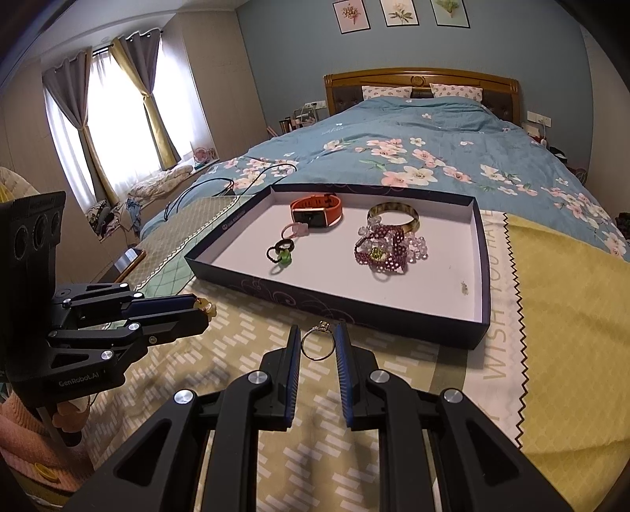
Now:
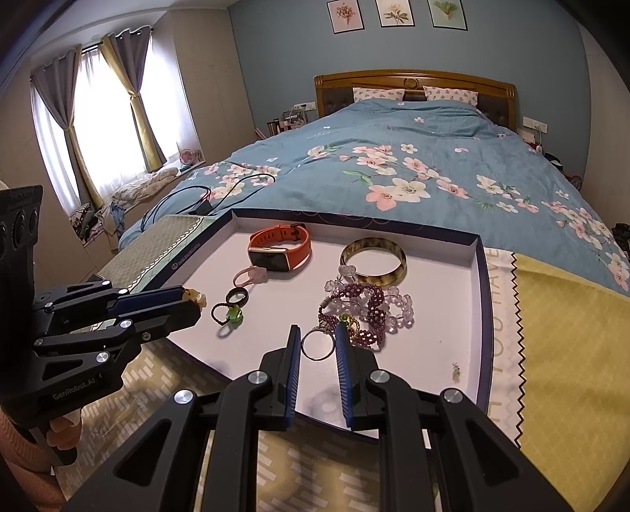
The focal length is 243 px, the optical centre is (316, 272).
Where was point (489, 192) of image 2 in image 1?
[491, 178]
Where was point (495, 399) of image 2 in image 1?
[498, 308]
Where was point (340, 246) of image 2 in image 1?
[365, 210]
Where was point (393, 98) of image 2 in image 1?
[401, 95]
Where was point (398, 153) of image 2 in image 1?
[408, 145]
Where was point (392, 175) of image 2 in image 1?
[403, 163]
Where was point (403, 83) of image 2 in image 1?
[410, 81]
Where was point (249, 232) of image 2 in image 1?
[286, 203]
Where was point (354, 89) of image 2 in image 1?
[363, 88]
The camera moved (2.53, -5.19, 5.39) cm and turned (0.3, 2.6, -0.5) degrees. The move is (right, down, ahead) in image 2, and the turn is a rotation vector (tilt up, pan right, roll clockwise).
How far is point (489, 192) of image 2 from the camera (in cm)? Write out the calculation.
In image 1: (491, 178)
Lens distortion: too large to triangulate
Depth by eye: about 51.2 cm
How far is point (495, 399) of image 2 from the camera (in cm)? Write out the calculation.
In image 1: (498, 308)
Lens distortion: too large to triangulate
Depth by eye: about 11.1 cm
